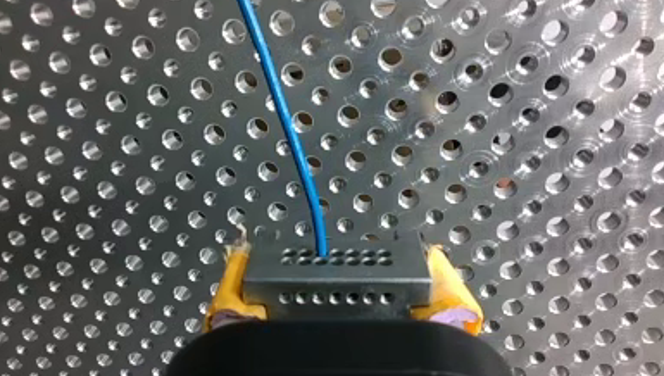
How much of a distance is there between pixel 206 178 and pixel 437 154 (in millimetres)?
104

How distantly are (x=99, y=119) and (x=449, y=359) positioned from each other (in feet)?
0.671

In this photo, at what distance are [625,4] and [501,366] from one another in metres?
0.159

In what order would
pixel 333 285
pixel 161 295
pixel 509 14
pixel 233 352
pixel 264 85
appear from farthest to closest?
pixel 161 295 → pixel 264 85 → pixel 509 14 → pixel 333 285 → pixel 233 352

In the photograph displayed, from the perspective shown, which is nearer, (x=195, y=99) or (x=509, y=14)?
(x=509, y=14)

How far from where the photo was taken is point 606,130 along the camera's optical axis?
0.206 m

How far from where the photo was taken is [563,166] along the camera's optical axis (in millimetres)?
212

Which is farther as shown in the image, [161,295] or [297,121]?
[161,295]

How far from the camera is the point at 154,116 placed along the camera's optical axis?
0.228 metres

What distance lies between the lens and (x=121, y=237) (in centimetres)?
25.6

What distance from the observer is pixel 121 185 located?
0.803ft

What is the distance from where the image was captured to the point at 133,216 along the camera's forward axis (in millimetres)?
251

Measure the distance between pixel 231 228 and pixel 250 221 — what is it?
1.1cm

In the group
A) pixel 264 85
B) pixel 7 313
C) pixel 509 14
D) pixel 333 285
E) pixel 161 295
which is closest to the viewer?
pixel 333 285

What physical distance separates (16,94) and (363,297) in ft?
0.670

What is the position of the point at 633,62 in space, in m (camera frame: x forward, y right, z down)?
(0.193, 0.111, -0.046)

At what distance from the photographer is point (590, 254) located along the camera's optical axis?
0.741 feet

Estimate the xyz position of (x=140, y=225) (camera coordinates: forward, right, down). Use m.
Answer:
(0.252, -0.093, 0.018)

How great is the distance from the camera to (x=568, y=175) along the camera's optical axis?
8.39 inches

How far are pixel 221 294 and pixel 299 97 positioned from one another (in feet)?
0.379

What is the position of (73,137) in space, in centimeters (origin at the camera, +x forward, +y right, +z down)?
(23.8, -11.8, -2.3)

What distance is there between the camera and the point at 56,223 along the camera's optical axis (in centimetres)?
25.9

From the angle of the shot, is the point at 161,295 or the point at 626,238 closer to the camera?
the point at 626,238
